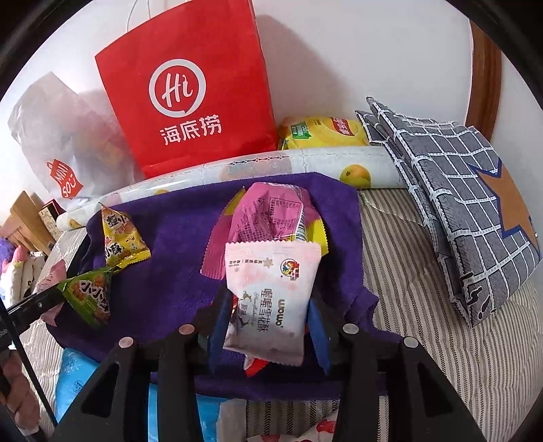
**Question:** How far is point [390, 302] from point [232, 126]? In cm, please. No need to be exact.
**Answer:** 26cm.

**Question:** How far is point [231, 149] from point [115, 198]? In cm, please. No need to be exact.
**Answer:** 19cm.

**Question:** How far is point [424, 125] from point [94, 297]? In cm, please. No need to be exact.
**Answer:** 50cm.

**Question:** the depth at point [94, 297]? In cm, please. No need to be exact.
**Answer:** 15cm.

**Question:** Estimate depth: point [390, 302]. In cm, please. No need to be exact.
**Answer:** 15cm.

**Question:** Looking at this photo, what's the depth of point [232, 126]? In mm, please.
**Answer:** 240mm.

